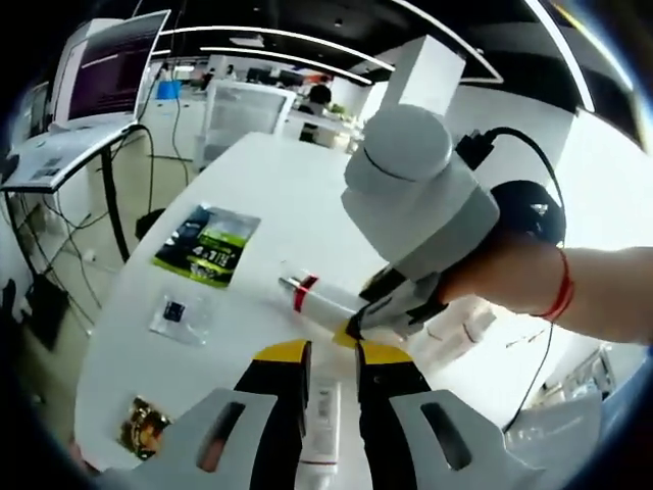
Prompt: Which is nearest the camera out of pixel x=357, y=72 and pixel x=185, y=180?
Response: Pixel x=185, y=180

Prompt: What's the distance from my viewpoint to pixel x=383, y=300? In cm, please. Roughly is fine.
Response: 15 centimetres

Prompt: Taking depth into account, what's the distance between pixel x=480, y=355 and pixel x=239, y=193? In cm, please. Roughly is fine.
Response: 54 centimetres

